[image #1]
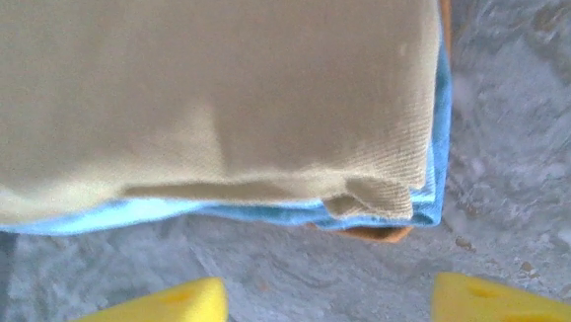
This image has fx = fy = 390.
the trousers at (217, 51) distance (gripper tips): 0.10 m
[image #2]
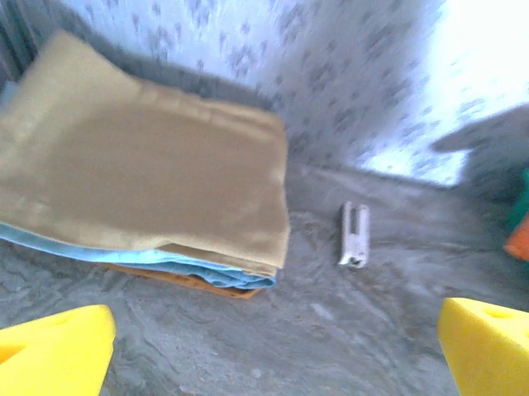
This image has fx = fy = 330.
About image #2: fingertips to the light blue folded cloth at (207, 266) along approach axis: 0.22 m
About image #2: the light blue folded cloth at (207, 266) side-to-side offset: left by 0.07 m
